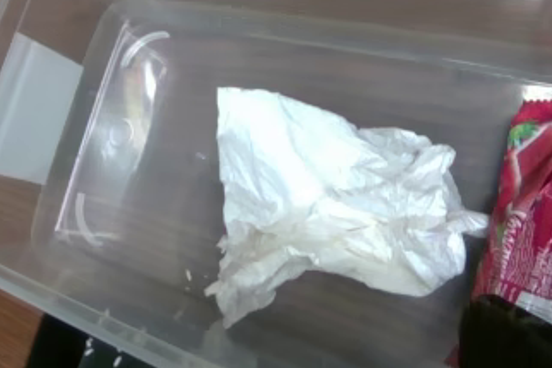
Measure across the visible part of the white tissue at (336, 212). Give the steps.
Physical size ≈ 12.2 cm
Edges: (225, 206), (485, 222)
Apparent size = √((485 − 225)² + (222 − 206)²) = 260 px
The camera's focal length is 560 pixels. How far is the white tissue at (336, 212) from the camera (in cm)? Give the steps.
Distance = focal length × physical size ÷ apparent size = 560 × 12.2 ÷ 260 = 26.3 cm
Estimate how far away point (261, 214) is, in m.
0.28
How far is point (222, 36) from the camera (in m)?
0.36
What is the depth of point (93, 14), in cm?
36.6
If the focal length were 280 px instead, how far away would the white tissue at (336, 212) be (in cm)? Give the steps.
Distance = focal length × physical size ÷ apparent size = 280 × 12.2 ÷ 260 = 13.1 cm
